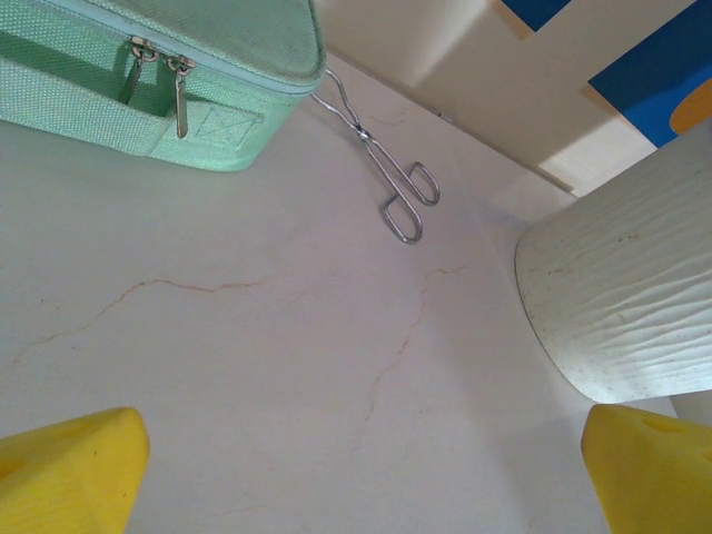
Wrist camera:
* **the spot at column 535, row 383 z-depth:** 0.415 m
* **the spot at column 434, row 260 z-depth:** 0.399 m
* **the spot at column 436, row 496 z-depth:** 0.282 m
* **the spot at column 556, row 52 z-depth:** 0.530 m
